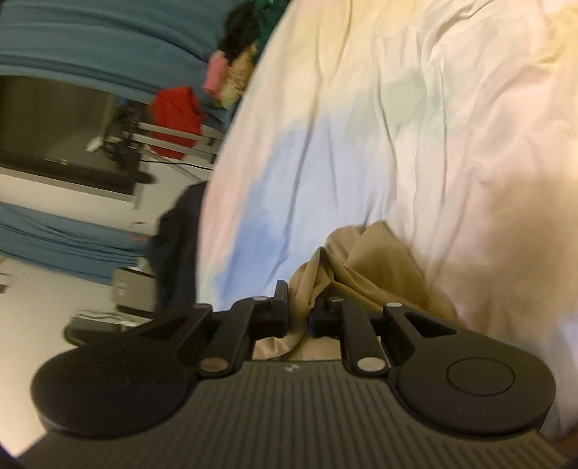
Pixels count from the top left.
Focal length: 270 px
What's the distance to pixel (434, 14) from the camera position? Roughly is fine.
About 21 centimeters

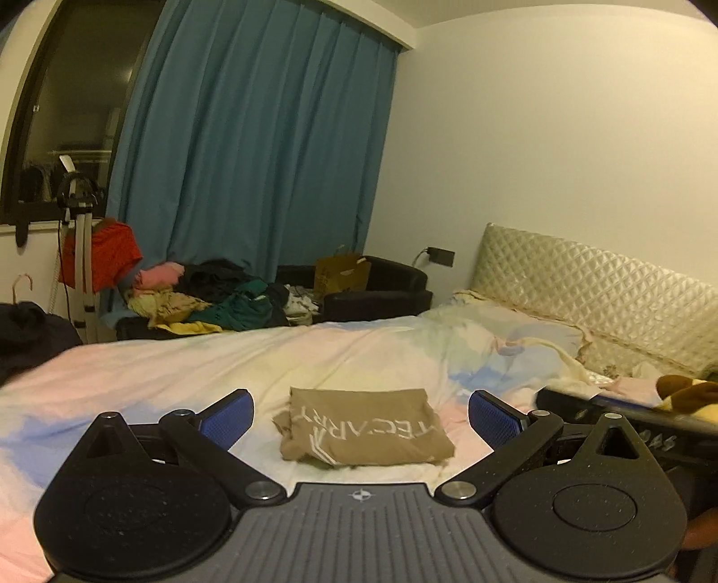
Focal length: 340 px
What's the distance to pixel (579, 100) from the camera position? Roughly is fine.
About 124 centimeters

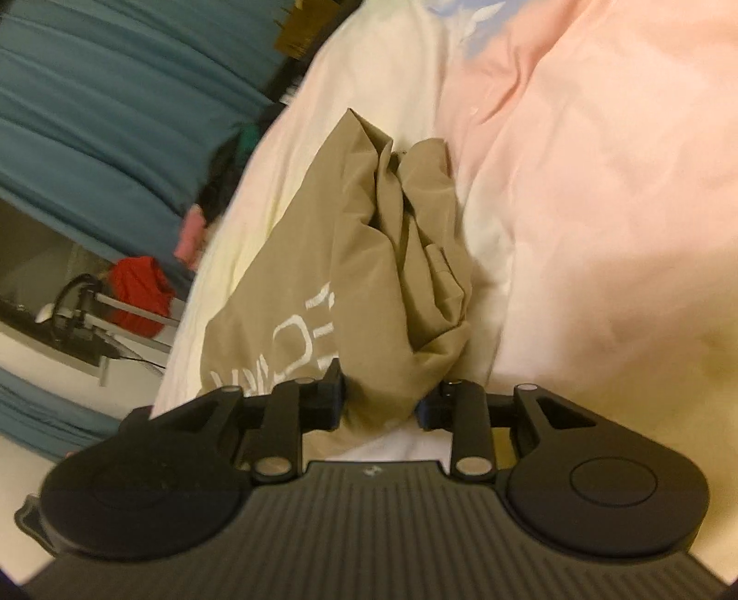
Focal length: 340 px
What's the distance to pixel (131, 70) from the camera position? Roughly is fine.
About 107 centimeters

